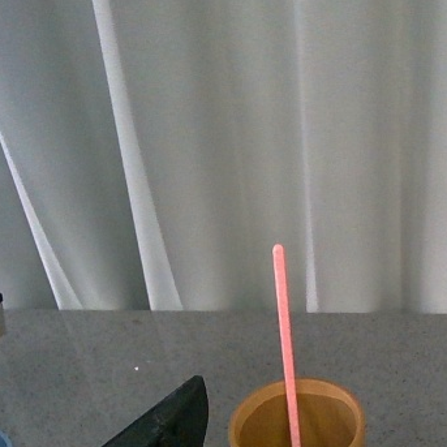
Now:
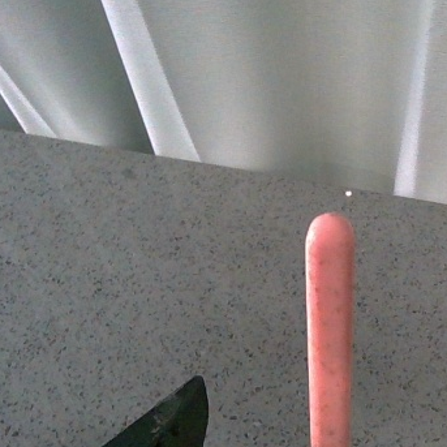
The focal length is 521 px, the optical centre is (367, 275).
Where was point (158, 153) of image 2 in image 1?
[153, 309]
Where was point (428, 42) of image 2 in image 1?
[310, 222]
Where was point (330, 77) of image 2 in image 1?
[261, 248]
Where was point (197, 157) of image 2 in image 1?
[181, 305]
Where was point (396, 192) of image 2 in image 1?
[307, 308]
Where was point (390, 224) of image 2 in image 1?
[305, 324]
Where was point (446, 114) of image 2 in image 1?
[326, 256]
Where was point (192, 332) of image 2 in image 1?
hidden
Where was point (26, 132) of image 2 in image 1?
[60, 308]
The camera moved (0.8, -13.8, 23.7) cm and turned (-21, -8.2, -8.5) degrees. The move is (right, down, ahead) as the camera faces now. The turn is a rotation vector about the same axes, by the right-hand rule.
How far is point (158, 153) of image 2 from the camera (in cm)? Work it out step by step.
Match in image 1: (153, 309)
Lens distortion: small
With the camera's turn undone = (153, 309) rotated by (21, 8.2, 8.5) degrees = (239, 89)
Parallax in x = 239 - 158 = 81 px
Pixels from centre = 239 - 367 = -128 px
Depth = (focal length * move right - pixels from centre * move ahead) / parallax = (521 * 0.8 - (-128) * 23.7) / 81 = (416.8 - (-3033.6)) / 81 = 3450.4 / 81 = 42.6 cm
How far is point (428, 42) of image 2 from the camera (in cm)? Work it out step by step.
Match in image 1: (310, 222)
Lens distortion: small
With the camera's turn undone = (310, 222) rotated by (21, 8.2, 8.5) degrees = (408, 10)
Parallax in y = 10 - 42 = -32 px
Pixels from centre = 10 - 275 = -265 px
Depth = (focal length * move down - pixels from centre * move ahead) / parallax = (521 * (-13.8) - (-265) * 23.7) / (-32) = (-7189.8 - (-6280.5)) / (-32) = -909.3 / (-32) = 28.4 cm
